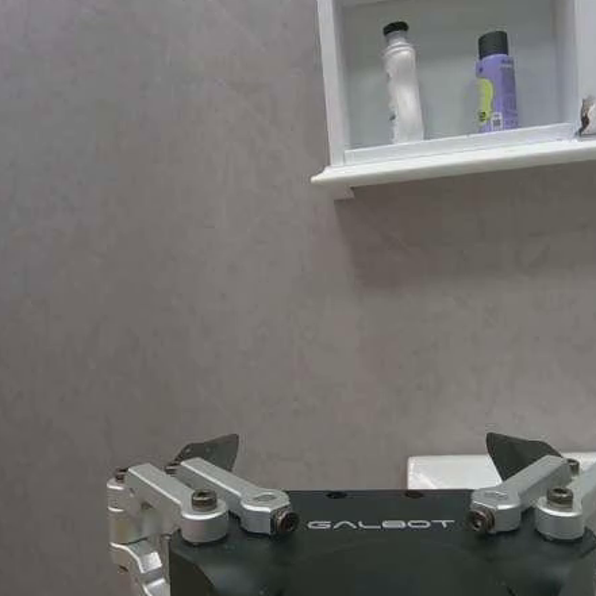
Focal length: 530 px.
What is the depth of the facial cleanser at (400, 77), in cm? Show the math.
Physical size ≈ 14.7 cm
Edges: (394, 22), (409, 141)
Size in the image = √((409 - 394)² + (141 - 22)²) = 120 px
Distance from the camera = focal length × physical size / size in the image = 530 × 14.7 / 120 = 64.9 cm
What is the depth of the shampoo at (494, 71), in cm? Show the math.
Physical size ≈ 11.6 cm
Edges: (492, 31), (499, 130)
Size in the image = √((499 - 492)² + (130 - 31)²) = 99 px
Distance from the camera = focal length × physical size / size in the image = 530 × 11.6 / 99 = 62.1 cm
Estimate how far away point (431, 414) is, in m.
0.737
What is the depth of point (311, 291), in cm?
75.1
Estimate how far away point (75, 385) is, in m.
0.838
